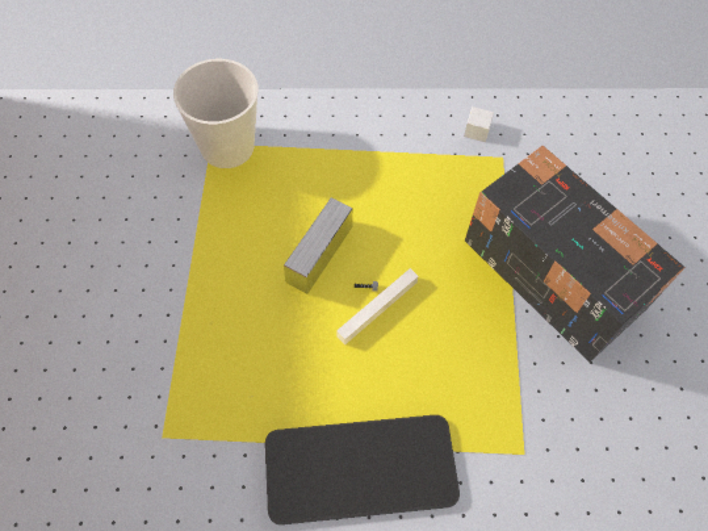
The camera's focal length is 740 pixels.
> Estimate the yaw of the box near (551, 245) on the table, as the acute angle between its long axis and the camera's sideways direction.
About 50 degrees
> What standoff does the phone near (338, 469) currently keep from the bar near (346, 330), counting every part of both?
About 75 millimetres
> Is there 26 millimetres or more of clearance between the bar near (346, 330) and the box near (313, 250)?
Yes
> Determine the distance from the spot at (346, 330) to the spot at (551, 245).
About 199 millimetres
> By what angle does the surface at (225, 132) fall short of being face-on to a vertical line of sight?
About 82 degrees
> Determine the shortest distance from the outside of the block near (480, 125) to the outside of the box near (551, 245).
About 77 millimetres
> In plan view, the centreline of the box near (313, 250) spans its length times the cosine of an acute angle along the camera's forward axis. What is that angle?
About 27 degrees
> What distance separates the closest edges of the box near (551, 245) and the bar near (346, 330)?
About 68 millimetres
